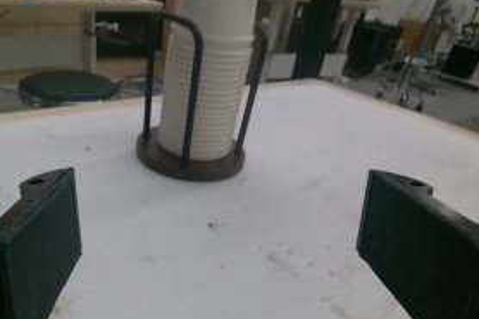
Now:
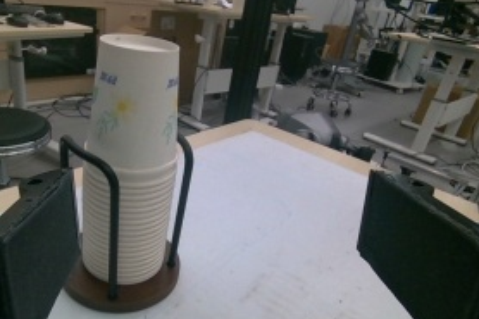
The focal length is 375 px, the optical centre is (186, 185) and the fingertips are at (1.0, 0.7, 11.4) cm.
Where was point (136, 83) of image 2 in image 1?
out of view
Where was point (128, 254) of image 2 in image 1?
[202, 126]
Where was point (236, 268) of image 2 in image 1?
[298, 168]
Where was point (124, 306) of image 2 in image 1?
[193, 177]
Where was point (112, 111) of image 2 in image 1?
out of view
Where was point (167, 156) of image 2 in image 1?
[247, 29]
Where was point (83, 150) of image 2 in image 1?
[174, 15]
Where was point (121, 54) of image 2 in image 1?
out of view
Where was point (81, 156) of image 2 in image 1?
[172, 19]
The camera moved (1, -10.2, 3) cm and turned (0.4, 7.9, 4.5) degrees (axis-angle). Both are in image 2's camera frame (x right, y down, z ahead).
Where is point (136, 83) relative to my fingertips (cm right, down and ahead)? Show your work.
Match in image 1: out of view, so can't triangulate
Depth by eye ≈ 23.4 cm
Right of the camera = (x - centre x) · depth / focal length = (136 - 186) · 23.4 / 375 = -3.1 cm
Down from the camera = (y - centre y) · depth / focal length = (83 - 185) · 23.4 / 375 = -6.4 cm
From the fingertips = (right, down, depth) - fingertips = (-3.1, -6.4, 23.4) - (1.0, 0.7, 11.4) = (-4.1, -7.1, 12.0) cm
Between the fingers? no
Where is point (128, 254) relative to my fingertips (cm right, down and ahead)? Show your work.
Match in image 1: (202, 126)
Lens distortion: small
Corrected for the turn = (202, 126) rotated by (-0.4, -7.9, -4.5) degrees = (146, 129)
Parallax in y = 129 - 254 = -125 px
Pixels from centre = 129 - 185 = -56 px
Depth = (focal length · move down - pixels from centre · move ahead) / parallax = (375 · (-10.2) - (-56) · 3) / (-125) = (-3825 - (-168)) / (-125) = -3657 / (-125) = 29.3 cm
Right of the camera = (x - centre x) · depth / focal length = (128 - 186) · 29.3 / 375 = -4.5 cm
Down from the camera = (y - centre y) · depth / focal length = (254 - 185) · 29.3 / 375 = 5.4 cm
From the fingertips = (right, down, depth) - fingertips = (-4.5, 5.4, 29.3) - (1.0, 0.7, 11.4) = (-5.5, 4.7, 17.9) cm
Between the fingers? no
